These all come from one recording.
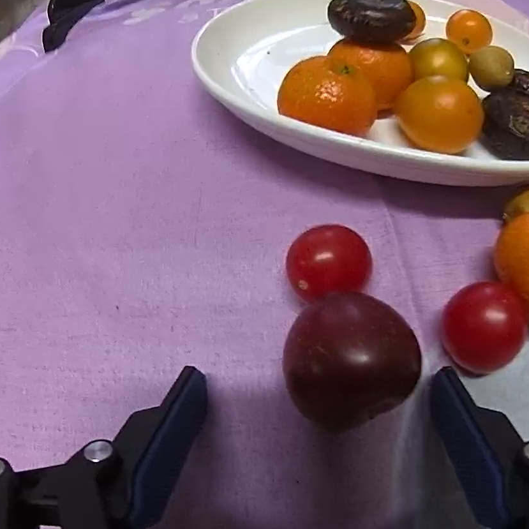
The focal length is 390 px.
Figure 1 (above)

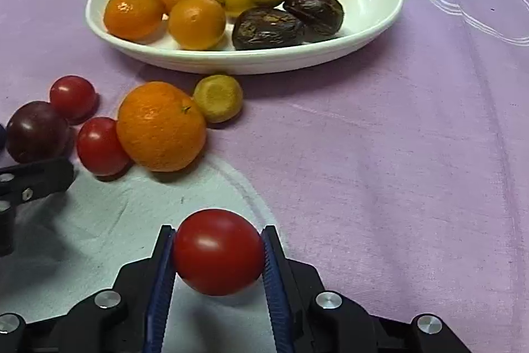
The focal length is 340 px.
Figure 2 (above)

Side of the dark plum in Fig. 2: left.
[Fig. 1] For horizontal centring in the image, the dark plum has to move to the left.
